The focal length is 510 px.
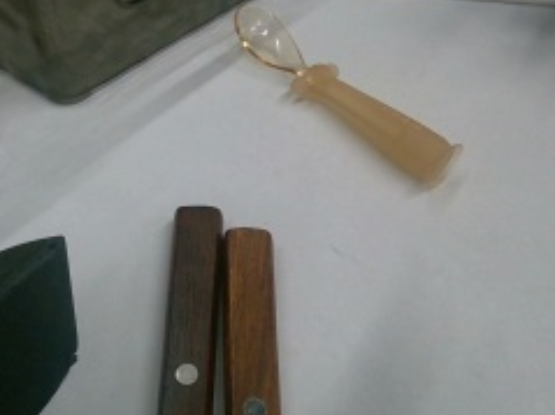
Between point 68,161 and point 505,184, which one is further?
point 505,184

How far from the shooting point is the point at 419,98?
0.25 metres

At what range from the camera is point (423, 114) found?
9.41 inches

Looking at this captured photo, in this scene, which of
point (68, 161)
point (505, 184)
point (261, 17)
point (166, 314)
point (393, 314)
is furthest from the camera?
point (261, 17)

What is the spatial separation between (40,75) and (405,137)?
0.15 m

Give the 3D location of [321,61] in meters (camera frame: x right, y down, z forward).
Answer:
(0.022, -0.075, 0.260)

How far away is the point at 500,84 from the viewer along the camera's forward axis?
266 millimetres

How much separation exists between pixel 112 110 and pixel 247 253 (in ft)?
0.33

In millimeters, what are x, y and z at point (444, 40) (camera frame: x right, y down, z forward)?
(95, -95, 291)

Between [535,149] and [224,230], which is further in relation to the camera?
[535,149]

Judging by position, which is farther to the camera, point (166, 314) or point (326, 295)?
point (326, 295)

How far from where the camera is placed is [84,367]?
139 mm

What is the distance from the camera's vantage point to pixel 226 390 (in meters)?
0.13

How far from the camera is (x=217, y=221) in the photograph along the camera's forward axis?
168 millimetres

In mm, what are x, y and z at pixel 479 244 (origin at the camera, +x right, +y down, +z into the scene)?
(76, 14, 189)

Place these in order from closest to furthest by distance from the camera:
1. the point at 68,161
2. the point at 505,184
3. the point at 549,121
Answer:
1. the point at 68,161
2. the point at 505,184
3. the point at 549,121

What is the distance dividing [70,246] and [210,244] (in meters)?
0.05

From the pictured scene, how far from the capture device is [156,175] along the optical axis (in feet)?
0.63

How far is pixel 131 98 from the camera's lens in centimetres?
22.2

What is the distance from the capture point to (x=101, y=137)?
0.664 ft

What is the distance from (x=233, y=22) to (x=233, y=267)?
16.9cm

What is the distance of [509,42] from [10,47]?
264 mm
